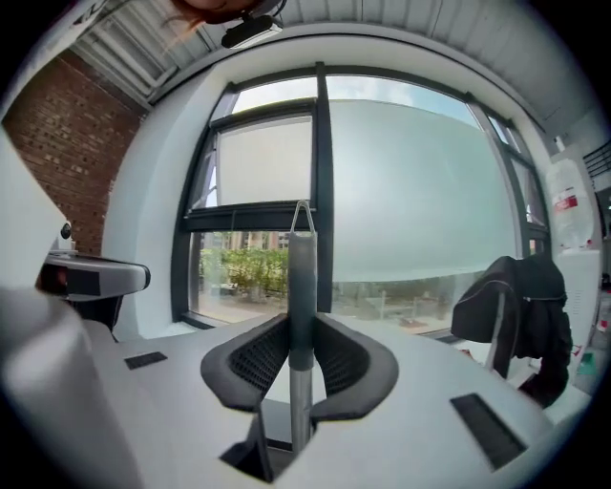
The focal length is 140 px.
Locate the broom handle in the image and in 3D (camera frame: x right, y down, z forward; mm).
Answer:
(302, 257), at (-1, 12, 104)

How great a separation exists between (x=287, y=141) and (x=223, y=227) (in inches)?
27.29

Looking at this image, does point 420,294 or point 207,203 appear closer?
point 420,294

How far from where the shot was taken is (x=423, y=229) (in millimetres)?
658

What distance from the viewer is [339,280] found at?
27.04 inches

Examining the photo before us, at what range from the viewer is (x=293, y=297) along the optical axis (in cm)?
10.2

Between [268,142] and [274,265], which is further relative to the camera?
[268,142]

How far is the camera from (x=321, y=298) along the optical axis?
59.1 centimetres

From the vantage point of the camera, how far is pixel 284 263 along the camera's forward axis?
0.751 meters

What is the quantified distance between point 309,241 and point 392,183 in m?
0.854

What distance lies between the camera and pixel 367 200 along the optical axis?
71.9cm

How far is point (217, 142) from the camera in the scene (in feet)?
3.125

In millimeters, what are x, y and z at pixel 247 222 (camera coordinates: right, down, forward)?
(-288, -97, 717)

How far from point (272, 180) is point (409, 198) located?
2.664ft

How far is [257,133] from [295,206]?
0.755 meters

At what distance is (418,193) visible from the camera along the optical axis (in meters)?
0.683

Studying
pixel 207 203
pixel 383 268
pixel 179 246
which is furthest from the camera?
pixel 207 203

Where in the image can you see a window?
(402, 221)

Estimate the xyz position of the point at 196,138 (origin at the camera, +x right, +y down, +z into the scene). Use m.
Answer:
(-0.826, -0.795, 0.812)
